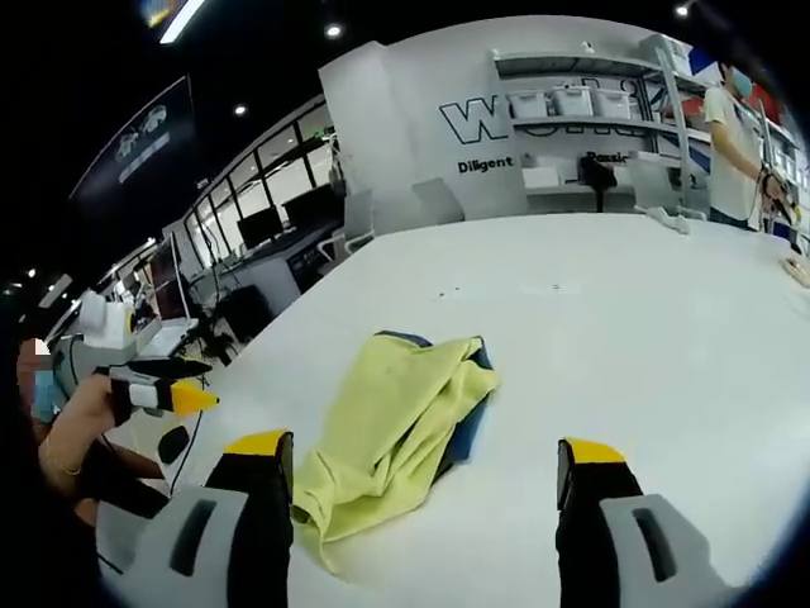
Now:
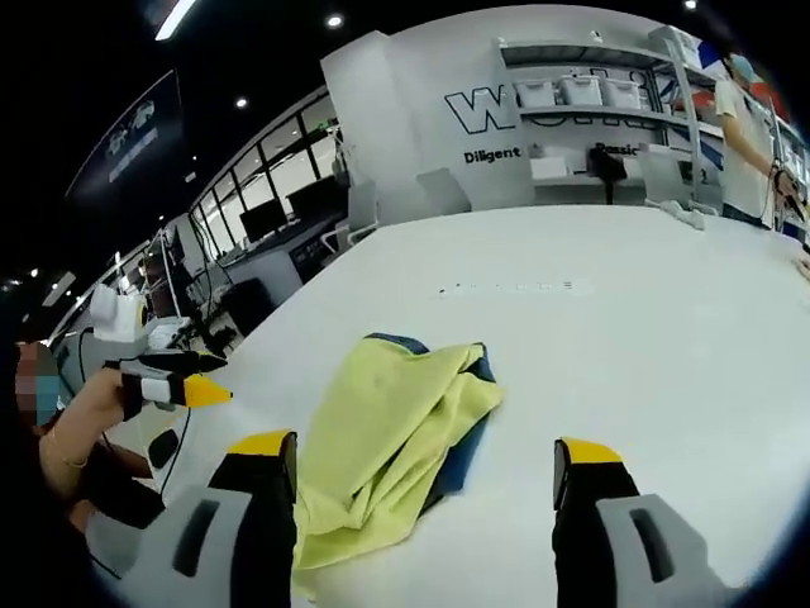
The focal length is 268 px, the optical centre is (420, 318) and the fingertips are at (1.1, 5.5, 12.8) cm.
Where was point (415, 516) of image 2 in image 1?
[429, 483]
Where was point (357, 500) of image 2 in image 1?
[378, 470]
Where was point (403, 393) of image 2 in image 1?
[412, 379]
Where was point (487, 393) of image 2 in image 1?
[486, 379]
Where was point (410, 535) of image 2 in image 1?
[425, 501]
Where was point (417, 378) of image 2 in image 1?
[424, 367]
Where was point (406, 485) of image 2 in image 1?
[421, 455]
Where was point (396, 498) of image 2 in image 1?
[413, 466]
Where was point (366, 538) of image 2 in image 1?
[385, 506]
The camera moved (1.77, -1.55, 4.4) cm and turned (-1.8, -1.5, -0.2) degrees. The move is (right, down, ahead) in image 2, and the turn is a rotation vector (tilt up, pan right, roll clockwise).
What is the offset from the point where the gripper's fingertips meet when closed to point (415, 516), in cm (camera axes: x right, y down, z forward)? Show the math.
Same point in image 1: (429, 483)
Lens distortion: too large to triangulate
Estimated depth ~ 17.9 cm
Right of the camera ~ -0.4 cm
Down from the camera ~ 16.6 cm
Offset = (right, down, depth) - fingertips = (-0.4, 16.6, 17.9) - (1.1, 5.5, 12.8) = (-1.5, 11.1, 5.1) cm
Between the fingers? no
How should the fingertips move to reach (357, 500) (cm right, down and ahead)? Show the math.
Same point in image 1: (378, 470)
Lens distortion: too large to triangulate
Estimated depth ~ 17.4 cm
Right of the camera ~ -5.1 cm
Down from the camera ~ 14.7 cm
Offset = (right, down, depth) - fingertips = (-5.1, 14.7, 17.4) - (1.1, 5.5, 12.8) = (-6.2, 9.2, 4.6) cm
Between the fingers? no
